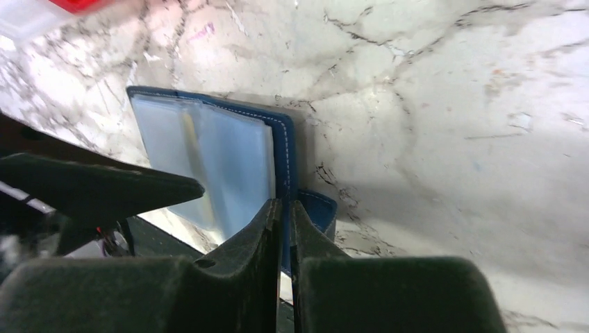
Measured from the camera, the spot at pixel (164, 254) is 34.6 cm away.
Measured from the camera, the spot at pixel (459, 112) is 10.9 cm away.
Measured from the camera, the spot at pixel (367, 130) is 13.4 cm away.
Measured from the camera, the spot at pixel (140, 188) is 15.5 cm away.
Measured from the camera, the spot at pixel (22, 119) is 45.2 cm away.
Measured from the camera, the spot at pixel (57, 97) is 33.3 cm away.
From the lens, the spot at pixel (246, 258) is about 7.8 cm away.
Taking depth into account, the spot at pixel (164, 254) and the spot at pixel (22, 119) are 33.3 cm apart.
